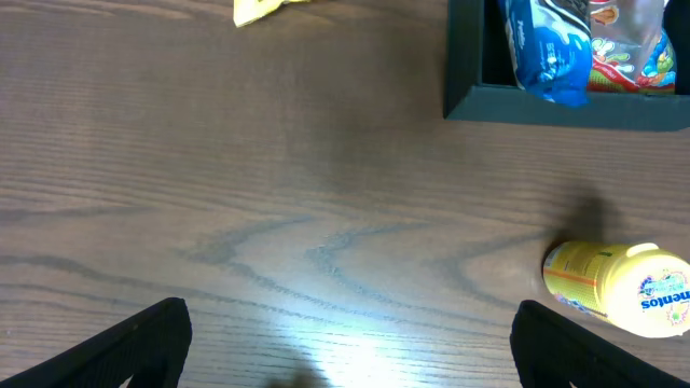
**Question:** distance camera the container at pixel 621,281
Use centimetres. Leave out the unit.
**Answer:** 21.3

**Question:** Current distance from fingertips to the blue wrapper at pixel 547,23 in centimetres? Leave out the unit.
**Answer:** 22.1

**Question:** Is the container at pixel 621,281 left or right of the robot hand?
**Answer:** right

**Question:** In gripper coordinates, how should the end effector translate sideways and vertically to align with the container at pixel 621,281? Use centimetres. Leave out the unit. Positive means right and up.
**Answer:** (16.9, -7.0)

